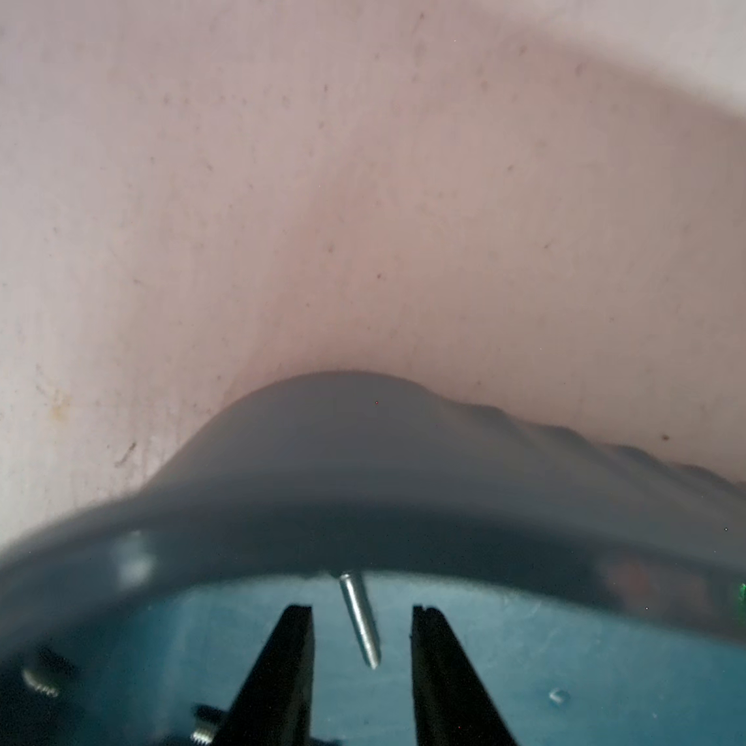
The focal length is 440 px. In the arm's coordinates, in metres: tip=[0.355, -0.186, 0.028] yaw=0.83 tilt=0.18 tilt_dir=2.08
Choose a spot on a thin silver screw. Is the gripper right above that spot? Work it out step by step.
Thin silver screw: at (359, 621)
Spot straight below the gripper: (354, 580)
Error right in the picture ≈ 0.001 m
Error up in the picture ≈ -0.013 m
Picture right, in the arm's axes = (cos(yaw), sin(yaw)) = (cos(0.83), sin(0.83)) = (0.675, 0.738)
Picture up, in the arm's axes = (-sin(yaw), cos(yaw)) = (-0.738, 0.675)
Move = error right * picture right + error up * picture up = 0.001 * (0.675, 0.738) + (-0.013) * (-0.738, 0.675) = (0.010, -0.008) m
New position = tip + move = (0.355, -0.186) + (0.010, -0.008) = (0.365, -0.194) m
Distance to move = sqrt(0.010^2 + (-0.008)^2) = 0.013 m
Lined up (within 0.02 m)? 0.013 < 0.02, so yes
